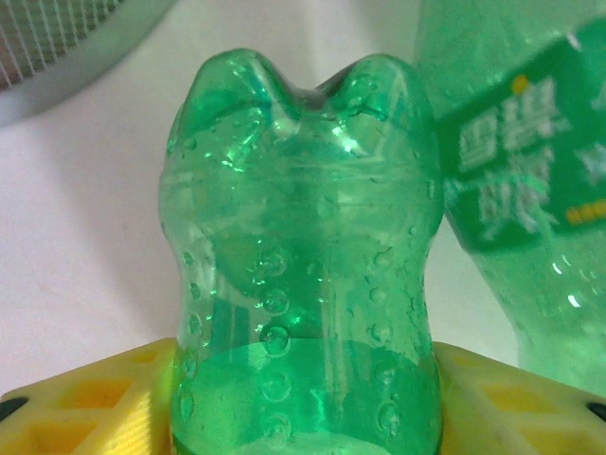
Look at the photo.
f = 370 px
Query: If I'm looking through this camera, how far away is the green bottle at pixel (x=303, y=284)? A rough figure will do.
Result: 7 cm.
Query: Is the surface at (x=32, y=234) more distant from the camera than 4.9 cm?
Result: Yes.
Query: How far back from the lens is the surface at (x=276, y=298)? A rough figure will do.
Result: 7 cm.
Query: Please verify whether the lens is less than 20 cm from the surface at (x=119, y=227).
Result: Yes.
